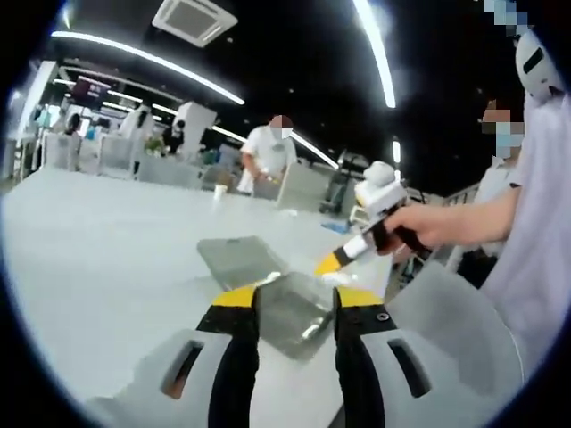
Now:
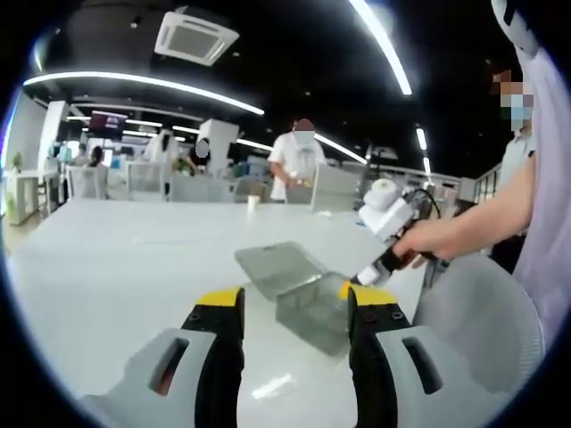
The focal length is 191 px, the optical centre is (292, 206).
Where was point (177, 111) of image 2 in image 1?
[159, 89]
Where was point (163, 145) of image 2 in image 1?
[139, 122]
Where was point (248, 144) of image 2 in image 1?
[223, 132]
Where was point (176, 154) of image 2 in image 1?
[150, 133]
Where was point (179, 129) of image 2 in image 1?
[158, 108]
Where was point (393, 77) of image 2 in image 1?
[380, 87]
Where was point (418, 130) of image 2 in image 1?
[395, 143]
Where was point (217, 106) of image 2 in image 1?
[199, 90]
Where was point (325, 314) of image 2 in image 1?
[287, 315]
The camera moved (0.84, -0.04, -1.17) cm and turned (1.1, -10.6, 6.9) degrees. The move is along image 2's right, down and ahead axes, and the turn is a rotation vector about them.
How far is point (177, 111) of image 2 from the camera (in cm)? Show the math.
In image 1: (159, 89)
Lens distortion: too large to triangulate
Estimated depth ~ 421.9 cm
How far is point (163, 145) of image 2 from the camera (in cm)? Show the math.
In image 1: (139, 122)
Lens distortion: too large to triangulate
Estimated depth ~ 187.5 cm
